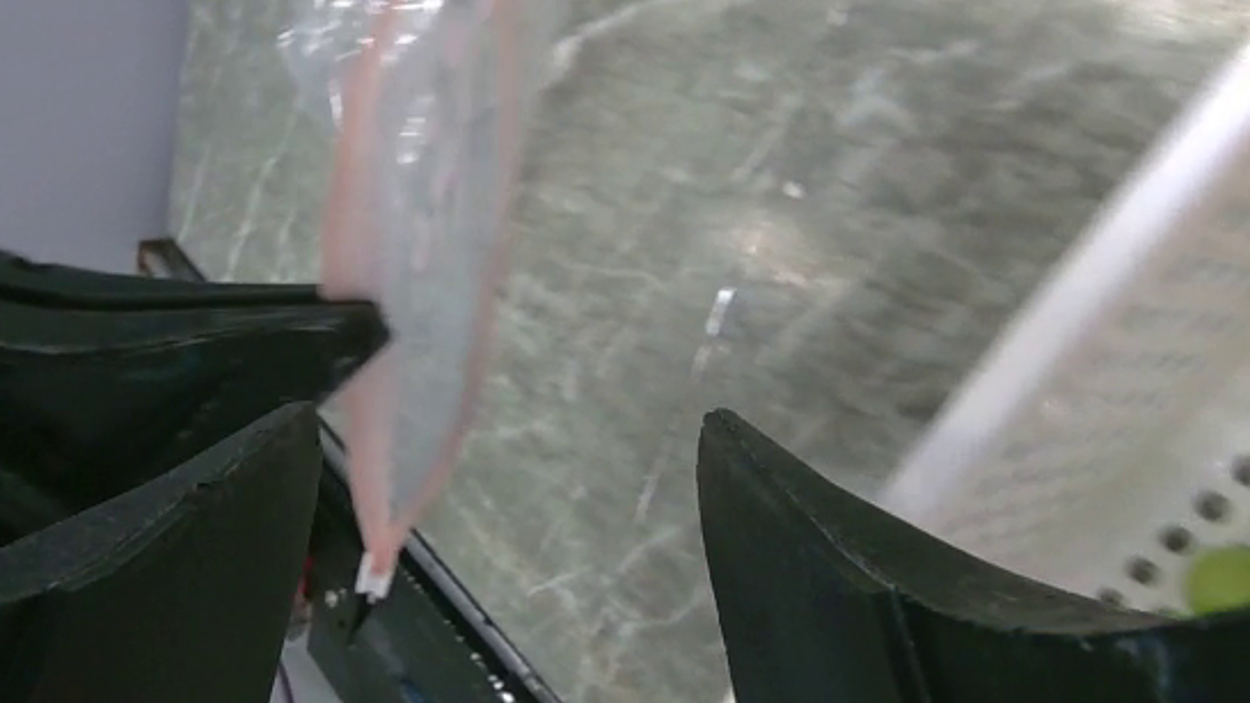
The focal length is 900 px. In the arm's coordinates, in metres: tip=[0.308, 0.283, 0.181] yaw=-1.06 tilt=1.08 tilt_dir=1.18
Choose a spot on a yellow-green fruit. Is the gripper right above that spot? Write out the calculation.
Yellow-green fruit: at (1216, 587)
Going straight down, the gripper lands at: (964, 336)
Error right in the image ≈ 0.070 m
Error up in the image ≈ -0.045 m
Image right, in the arm's axes = (cos(yaw), sin(yaw)) = (cos(-1.06), sin(-1.06)) = (0.489, -0.872)
Image up, in the arm's axes = (-sin(yaw), cos(yaw)) = (0.872, 0.489)
Move = error right × image right + error up × image up = 0.070 × (0.489, -0.872) + (-0.045) × (0.872, 0.489) = (-0.005, -0.083) m
New position = tip + move = (0.308, 0.283) + (-0.005, -0.083) = (0.303, 0.200) m
Distance to move = √((-0.005)² + (-0.083)²) = 0.083 m
Lined up (within 0.02 m)? 0.083 ≥ 0.02, so no
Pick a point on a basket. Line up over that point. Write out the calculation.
Basket: at (1084, 461)
Going straight down, the gripper lands at: (964, 336)
Error right in the image ≈ 0.044 m
Error up in the image ≈ -0.021 m
Image right, in the arm's axes = (cos(yaw), sin(yaw)) = (cos(-1.06), sin(-1.06)) = (0.489, -0.872)
Image up, in the arm's axes = (-sin(yaw), cos(yaw)) = (0.872, 0.489)
Move = error right × image right + error up × image up = 0.044 × (0.489, -0.872) + (-0.021) × (0.872, 0.489) = (0.003, -0.049) m
New position = tip + move = (0.308, 0.283) + (0.003, -0.049) = (0.311, 0.234) m
Distance to move = √(0.003² + (-0.049)²) = 0.049 m
Already lined up (within 0.02 m)? 0.049 ≥ 0.02, so no
